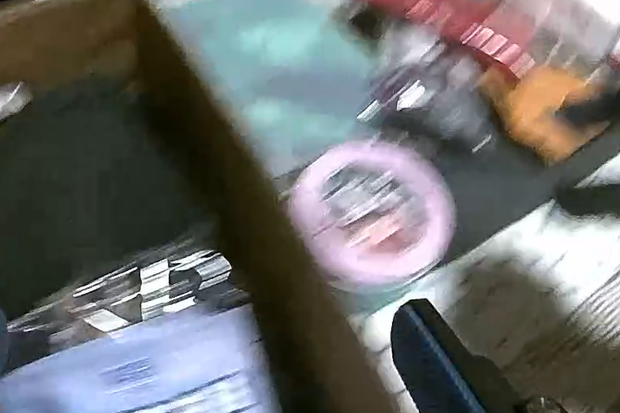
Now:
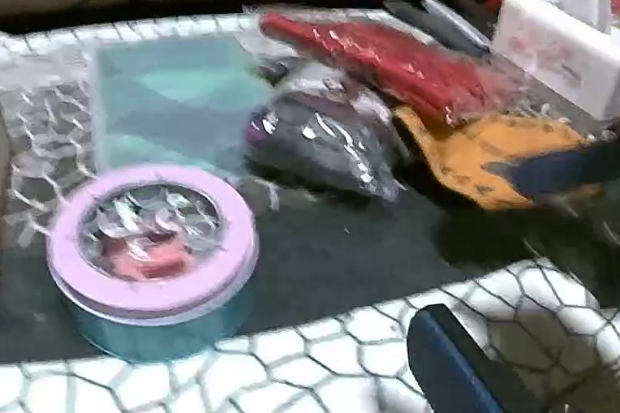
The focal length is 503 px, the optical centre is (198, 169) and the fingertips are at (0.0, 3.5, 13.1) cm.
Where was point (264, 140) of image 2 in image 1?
[402, 110]
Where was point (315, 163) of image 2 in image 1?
[440, 126]
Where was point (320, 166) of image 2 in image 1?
[443, 128]
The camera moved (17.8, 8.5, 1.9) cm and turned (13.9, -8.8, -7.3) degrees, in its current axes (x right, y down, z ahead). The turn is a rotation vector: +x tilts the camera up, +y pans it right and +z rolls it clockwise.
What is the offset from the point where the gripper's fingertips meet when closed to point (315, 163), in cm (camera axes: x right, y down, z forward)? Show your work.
Same point in image 1: (440, 126)
Lens distortion: too large to triangulate
Estimated depth ≈ 32.5 cm
Right of the camera = (x − centre x) × depth ÷ focal length = (315 − 198) × 32.5 ÷ 503 = 7.6 cm
Down from the camera = (y − centre y) × depth ÷ focal length = (163 − 169) × 32.5 ÷ 503 = -0.4 cm
Offset = (right, down, depth) − fingertips = (7.6, -0.4, 32.5) − (0.0, 3.5, 13.1) = (7.6, -3.9, 19.4) cm
Would closing now pinch that exact spot? no
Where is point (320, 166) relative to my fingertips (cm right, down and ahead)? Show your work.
Same point in image 1: (443, 128)
Lens distortion: too large to triangulate
Estimated depth ≈ 32.3 cm
Right of the camera = (x − centre x) × depth ÷ focal length = (320 − 198) × 32.3 ÷ 503 = 7.8 cm
Down from the camera = (y − centre y) × depth ÷ focal length = (166 − 169) × 32.3 ÷ 503 = -0.2 cm
Offset = (right, down, depth) − fingertips = (7.8, -0.2, 32.3) − (0.0, 3.5, 13.1) = (7.8, -3.7, 19.2) cm
Would closing now pinch that exact spot? no
